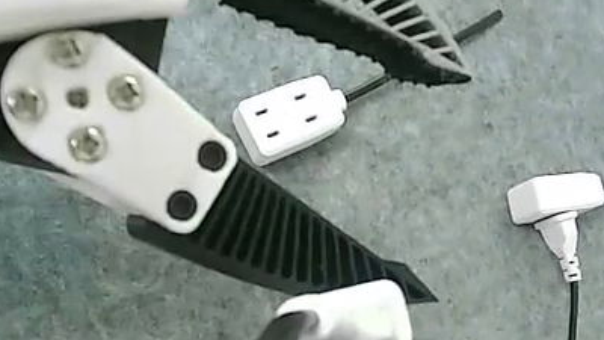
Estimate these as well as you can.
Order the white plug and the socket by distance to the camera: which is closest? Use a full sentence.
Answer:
Between the socket and the white plug, the nearer to the camera turns out to be the white plug.
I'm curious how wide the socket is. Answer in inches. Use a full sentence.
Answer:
To fit around the socket, the fingers should spread 1.3 inches.
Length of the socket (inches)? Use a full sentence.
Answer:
At full length, the socket measures close to 2.3 inches.
